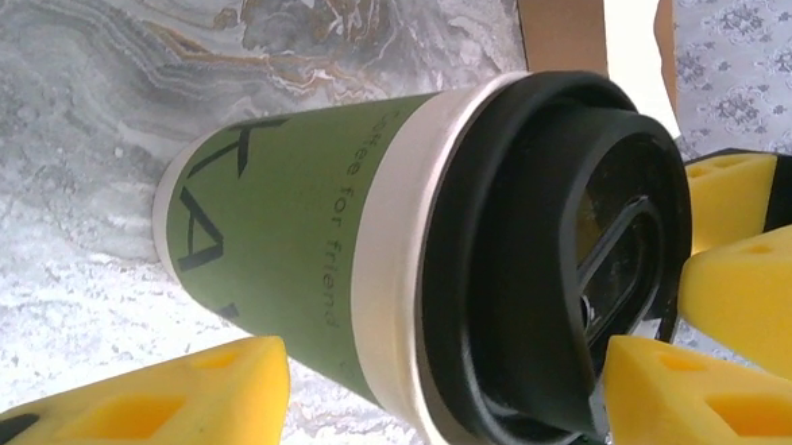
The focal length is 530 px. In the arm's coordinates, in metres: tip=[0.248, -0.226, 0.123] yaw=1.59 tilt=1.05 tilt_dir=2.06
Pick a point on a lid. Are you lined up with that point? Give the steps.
Lid: at (567, 262)
Going straight down, the gripper lands at: (445, 365)
Gap right in the image ≈ 0.004 m
Gap up in the image ≈ 0.020 m
Image right, in the arm's axes = (cos(yaw), sin(yaw)) = (cos(1.59), sin(1.59)) = (-0.019, 1.000)
Image up, in the arm's axes = (-sin(yaw), cos(yaw)) = (-1.000, -0.019)
Move = gap right · image right + gap up · image up = 0.004 · (-0.019, 1.000) + 0.020 · (-1.000, -0.019) = (-0.020, 0.004) m
New position = tip + move = (0.248, -0.226) + (-0.020, 0.004) = (0.228, -0.222) m
Distance to move = √((-0.020)² + 0.004²) = 0.02040 m
Lined up (within 0.02 m)? 0.02040 ≥ 0.02, so no
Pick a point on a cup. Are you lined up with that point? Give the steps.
Cup: at (298, 233)
Going straight down, the gripper lands at: (445, 365)
Gap right in the image ≈ -0.004 m
Gap up in the image ≈ 0.020 m
Image right, in the arm's axes = (cos(yaw), sin(yaw)) = (cos(1.59), sin(1.59)) = (-0.019, 1.000)
Image up, in the arm's axes = (-sin(yaw), cos(yaw)) = (-1.000, -0.019)
Move = gap right · image right + gap up · image up = -0.004 · (-0.019, 1.000) + 0.020 · (-1.000, -0.019) = (-0.020, -0.004) m
New position = tip + move = (0.248, -0.226) + (-0.020, -0.004) = (0.228, -0.230) m
Distance to move = √((-0.020)² + (-0.004)²) = 0.02040 m
Lined up (within 0.02 m)? 0.02040 ≥ 0.02, so no
